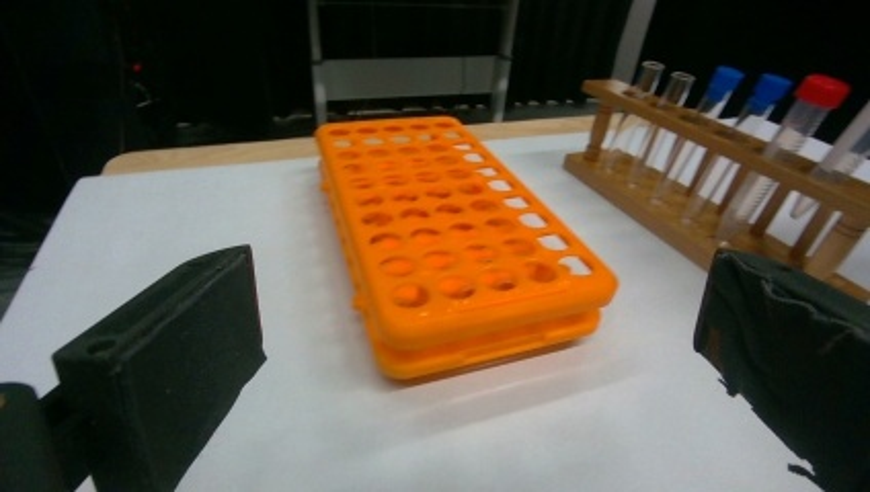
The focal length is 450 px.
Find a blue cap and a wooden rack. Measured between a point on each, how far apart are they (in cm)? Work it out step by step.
Blue cap: at (772, 87), depth ≈ 27.2 cm
Wooden rack: at (842, 197), depth ≈ 23.7 cm
Difference across the image ≈ 7.3 cm
Depth difference = 27.2 - 23.7 = 3.5 cm
Distance = √(difference across the image² + depth difference²) = √(7.3² + 3.5²) = 8.1 cm
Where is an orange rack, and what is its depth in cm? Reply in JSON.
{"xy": [485, 288], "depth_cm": 21.2}
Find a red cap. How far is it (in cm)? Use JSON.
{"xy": [823, 91], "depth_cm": 24.3}
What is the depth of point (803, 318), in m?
0.07
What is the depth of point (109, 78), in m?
1.16
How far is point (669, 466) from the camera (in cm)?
19.7
